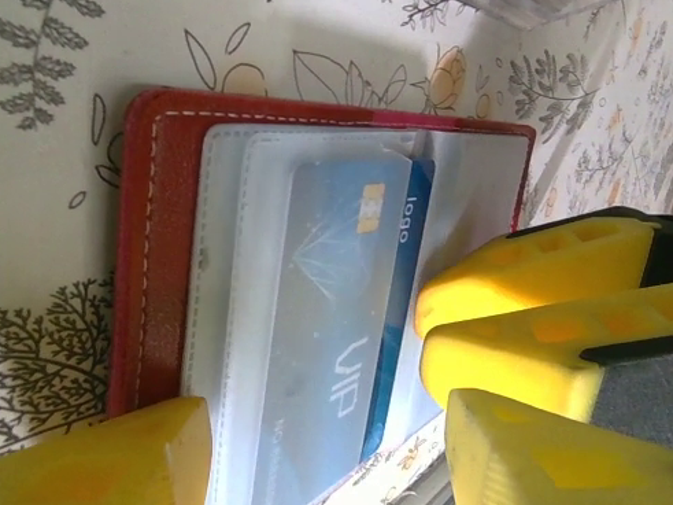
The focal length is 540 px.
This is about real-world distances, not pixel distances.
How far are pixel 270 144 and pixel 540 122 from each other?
155 mm

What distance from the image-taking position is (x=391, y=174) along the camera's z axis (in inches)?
4.70

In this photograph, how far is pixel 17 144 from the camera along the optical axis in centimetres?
6.6

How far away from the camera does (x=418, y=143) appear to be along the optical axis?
126mm

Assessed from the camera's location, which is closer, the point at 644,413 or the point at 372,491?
the point at 644,413

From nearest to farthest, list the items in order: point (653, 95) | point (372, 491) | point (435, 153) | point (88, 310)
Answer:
point (88, 310), point (435, 153), point (372, 491), point (653, 95)

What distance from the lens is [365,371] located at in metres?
0.137

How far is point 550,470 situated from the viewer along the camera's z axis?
0.073 m

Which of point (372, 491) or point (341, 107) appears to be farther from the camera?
point (372, 491)

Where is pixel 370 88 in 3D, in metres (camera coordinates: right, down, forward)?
(0.008, -0.037, 0.120)

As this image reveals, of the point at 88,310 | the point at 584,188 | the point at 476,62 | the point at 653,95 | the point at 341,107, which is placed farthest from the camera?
the point at 653,95

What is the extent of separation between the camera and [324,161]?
10.0cm

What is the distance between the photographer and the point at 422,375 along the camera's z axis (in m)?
0.129

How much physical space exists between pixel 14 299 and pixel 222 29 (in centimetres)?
5.2

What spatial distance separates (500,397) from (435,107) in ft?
0.274

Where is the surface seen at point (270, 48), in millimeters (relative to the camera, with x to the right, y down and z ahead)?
(-12, -37, 94)

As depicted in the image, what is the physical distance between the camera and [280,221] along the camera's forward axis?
96mm

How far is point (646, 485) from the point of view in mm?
63

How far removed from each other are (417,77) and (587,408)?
3.28 inches

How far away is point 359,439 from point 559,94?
0.521ft

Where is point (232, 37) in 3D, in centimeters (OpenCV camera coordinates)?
(-1.7, -3.6, 8.7)

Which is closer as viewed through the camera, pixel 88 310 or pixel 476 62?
pixel 88 310

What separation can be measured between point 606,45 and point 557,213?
0.266ft
